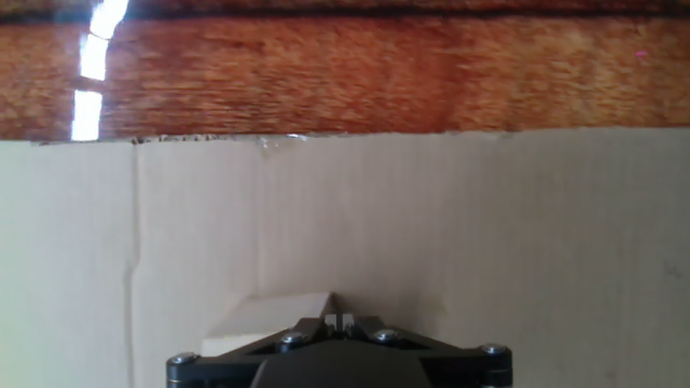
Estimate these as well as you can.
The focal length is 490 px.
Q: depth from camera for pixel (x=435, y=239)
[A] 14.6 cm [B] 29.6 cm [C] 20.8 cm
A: B
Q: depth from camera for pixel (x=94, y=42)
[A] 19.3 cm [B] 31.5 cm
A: B
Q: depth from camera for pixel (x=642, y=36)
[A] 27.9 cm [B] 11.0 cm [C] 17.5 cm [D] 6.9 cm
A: A
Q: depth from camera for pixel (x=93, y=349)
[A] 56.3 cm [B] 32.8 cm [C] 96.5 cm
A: B
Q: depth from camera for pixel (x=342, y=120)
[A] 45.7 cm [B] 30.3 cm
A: B
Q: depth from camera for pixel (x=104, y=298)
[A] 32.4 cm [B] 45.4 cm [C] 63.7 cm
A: A
